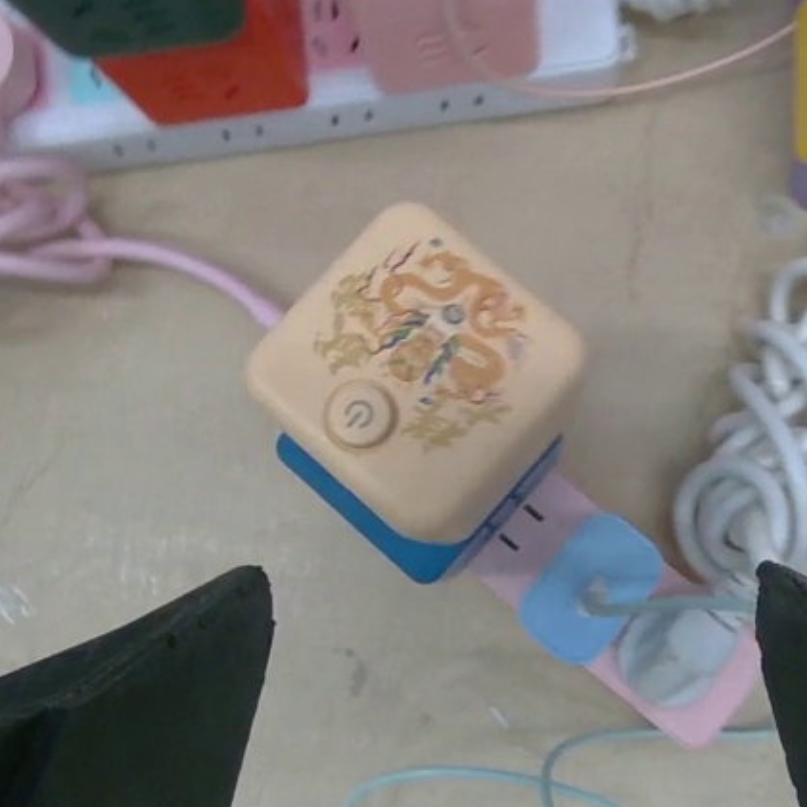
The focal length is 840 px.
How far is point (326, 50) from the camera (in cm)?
30.0
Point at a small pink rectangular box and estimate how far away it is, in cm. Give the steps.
Location: (510, 45)
Endpoints: (359, 33), (537, 33)
Size in the image = 537 - 359 = 178 px
Physical size ≈ 5.9 cm
Distance = focal length * physical size / size in the image = 840 * 5.9 / 178 = 27.8 cm
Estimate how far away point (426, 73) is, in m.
0.289
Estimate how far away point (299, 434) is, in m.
0.170
